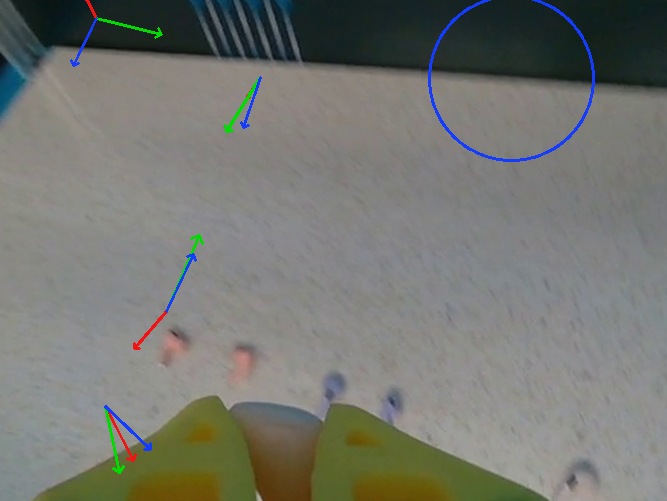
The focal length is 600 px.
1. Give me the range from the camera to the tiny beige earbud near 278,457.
8.6cm
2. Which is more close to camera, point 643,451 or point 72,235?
point 643,451
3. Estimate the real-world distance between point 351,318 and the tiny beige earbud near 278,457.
42.2cm
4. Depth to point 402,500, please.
7.4cm
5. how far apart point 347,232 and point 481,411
19.0cm
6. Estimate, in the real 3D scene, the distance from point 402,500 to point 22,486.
51.5cm
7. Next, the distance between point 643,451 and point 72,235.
53.7cm
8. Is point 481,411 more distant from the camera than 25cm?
yes
